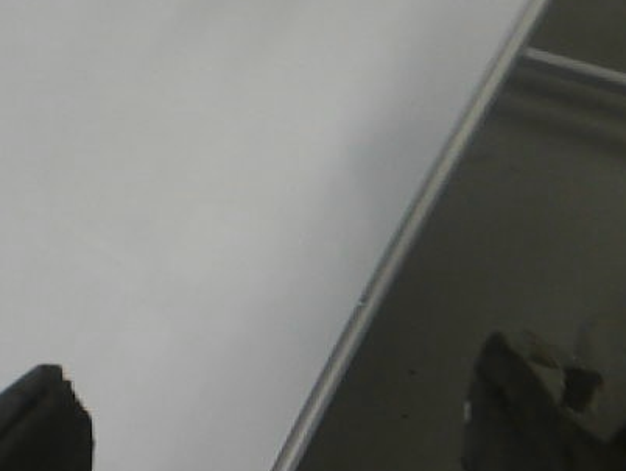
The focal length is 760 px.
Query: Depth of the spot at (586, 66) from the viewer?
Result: Looks like 48.5 inches.
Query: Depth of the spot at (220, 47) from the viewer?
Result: Looks like 16.1 inches.
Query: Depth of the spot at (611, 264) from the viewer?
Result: Looks like 46.8 inches.
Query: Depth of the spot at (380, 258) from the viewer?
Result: Looks like 19.9 inches.
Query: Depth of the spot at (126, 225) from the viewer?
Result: Looks like 15.1 inches.
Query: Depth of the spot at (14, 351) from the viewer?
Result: Looks like 13.9 inches.
